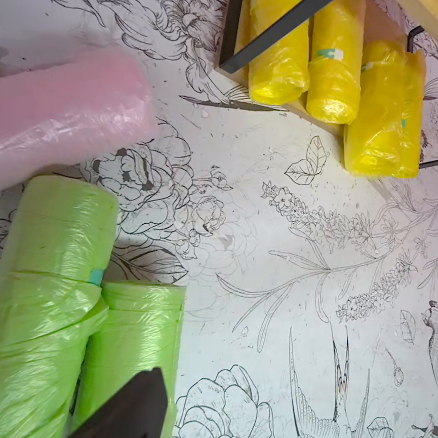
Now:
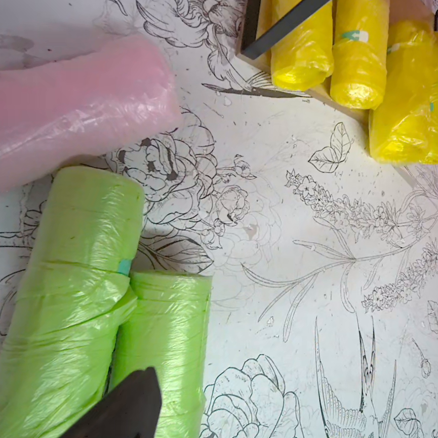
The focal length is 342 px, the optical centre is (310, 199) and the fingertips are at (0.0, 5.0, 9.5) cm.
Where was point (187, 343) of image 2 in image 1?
[158, 353]
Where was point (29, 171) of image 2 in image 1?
out of view
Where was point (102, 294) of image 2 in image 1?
[72, 304]
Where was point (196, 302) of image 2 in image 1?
[169, 312]
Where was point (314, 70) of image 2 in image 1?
[290, 86]
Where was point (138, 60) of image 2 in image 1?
[116, 71]
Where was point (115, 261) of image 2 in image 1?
[87, 270]
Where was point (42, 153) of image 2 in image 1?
[13, 161]
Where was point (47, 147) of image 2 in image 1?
[19, 156]
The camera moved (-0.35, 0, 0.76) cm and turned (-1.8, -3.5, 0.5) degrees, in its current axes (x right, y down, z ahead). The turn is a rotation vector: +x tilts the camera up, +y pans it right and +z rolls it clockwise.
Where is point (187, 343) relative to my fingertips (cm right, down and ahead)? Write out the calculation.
In image 1: (158, 353)
Lens distortion: small
Without the rotation = (158, 353) rotated by (1.8, 3.5, -0.5) degrees = (185, 338)
Disparity in y = 338 - 343 = -5 px, too small to triangulate
Depth ≈ 20.5 cm
Right of the camera ≈ -7.4 cm
Down from the camera ≈ 8.1 cm
Offset = (right, down, depth) - fingertips = (-7.4, 8.1, 20.5) - (0.0, 5.0, 9.5) = (-7.4, 3.1, 11.0) cm
Between the fingers? no
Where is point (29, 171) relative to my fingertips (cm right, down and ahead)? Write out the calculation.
In image 1: out of view, so can't triangulate
Depth ≈ 18.1 cm
Right of the camera = (x - centre x) · depth / focal length = (29 - 310) · 18.1 / 342 = -14.9 cm
Down from the camera = (y - centre y) · depth / focal length = (171 - 199) · 18.1 / 342 = -1.5 cm
Offset = (right, down, depth) - fingertips = (-14.9, -1.5, 18.1) - (0.0, 5.0, 9.5) = (-14.9, -6.5, 8.6) cm
Between the fingers? no
